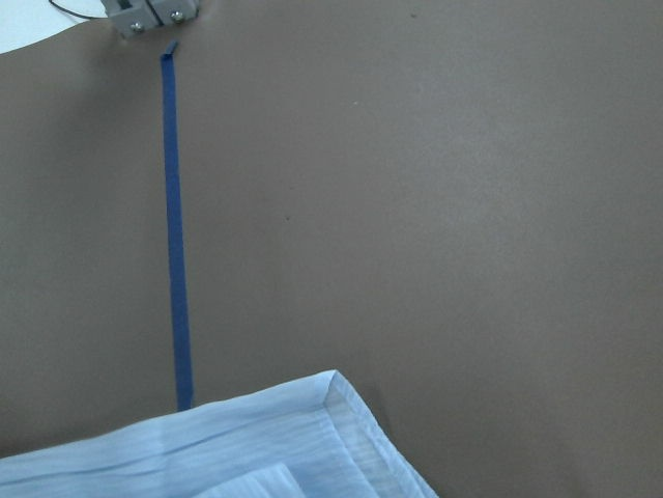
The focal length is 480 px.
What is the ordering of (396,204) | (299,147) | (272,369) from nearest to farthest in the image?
(272,369) → (396,204) → (299,147)

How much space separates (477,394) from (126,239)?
9.16 inches

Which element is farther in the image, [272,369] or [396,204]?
[396,204]

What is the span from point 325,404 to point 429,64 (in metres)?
0.229

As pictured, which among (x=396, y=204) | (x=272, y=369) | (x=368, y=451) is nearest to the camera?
(x=368, y=451)

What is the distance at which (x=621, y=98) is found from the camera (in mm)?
290

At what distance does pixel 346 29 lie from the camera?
347 millimetres

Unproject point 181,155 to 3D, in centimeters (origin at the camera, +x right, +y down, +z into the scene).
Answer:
(-10.4, -6.4, 33.0)

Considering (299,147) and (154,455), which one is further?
(299,147)

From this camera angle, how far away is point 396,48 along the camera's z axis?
334 millimetres

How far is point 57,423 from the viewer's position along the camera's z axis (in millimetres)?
274

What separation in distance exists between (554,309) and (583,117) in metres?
0.123

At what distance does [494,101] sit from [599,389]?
0.179 m

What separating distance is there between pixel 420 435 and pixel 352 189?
14.6cm

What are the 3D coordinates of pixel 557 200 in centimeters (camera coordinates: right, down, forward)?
(12.8, -2.7, 27.3)

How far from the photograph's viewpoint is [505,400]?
0.238 m

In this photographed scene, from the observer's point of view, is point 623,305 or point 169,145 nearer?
point 623,305

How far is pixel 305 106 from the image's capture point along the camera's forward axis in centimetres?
32.8

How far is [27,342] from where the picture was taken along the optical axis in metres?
0.297

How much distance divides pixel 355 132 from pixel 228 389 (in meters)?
0.177

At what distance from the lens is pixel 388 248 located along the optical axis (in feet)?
0.919

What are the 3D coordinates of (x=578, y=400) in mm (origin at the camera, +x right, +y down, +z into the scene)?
(119, 74, 232)

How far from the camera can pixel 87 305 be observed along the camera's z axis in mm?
299
